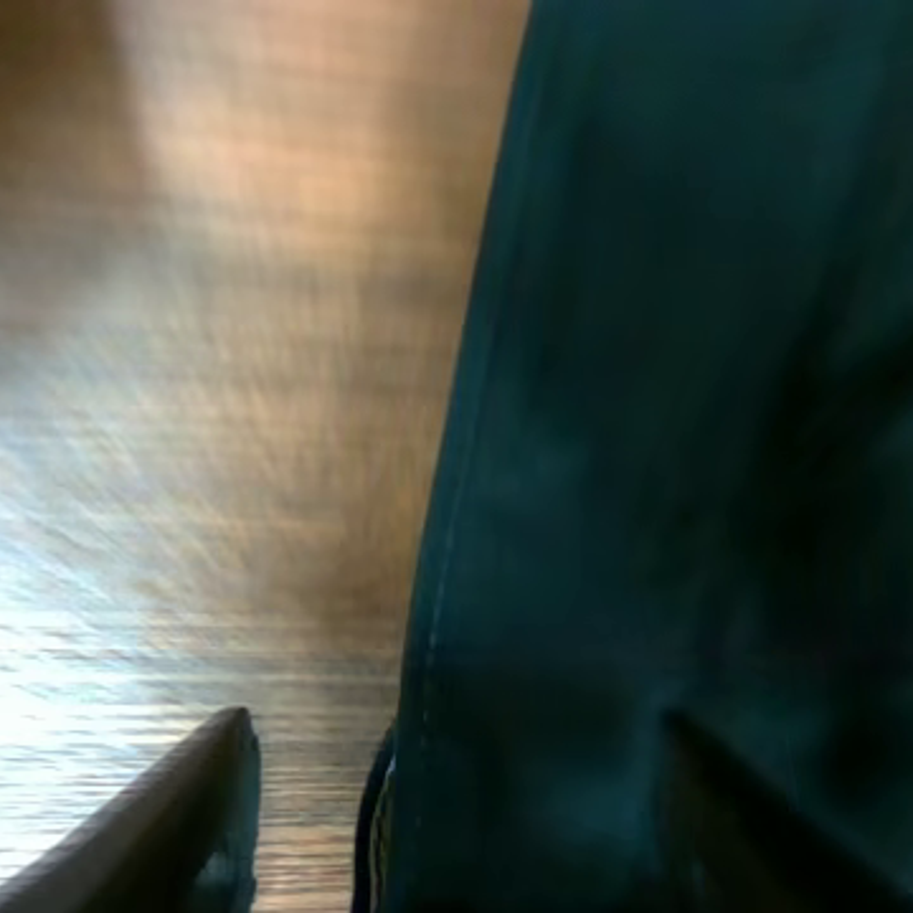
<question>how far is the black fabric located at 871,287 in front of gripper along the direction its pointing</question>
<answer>1.6 inches</answer>
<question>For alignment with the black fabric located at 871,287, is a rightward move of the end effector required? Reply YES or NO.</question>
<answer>YES</answer>
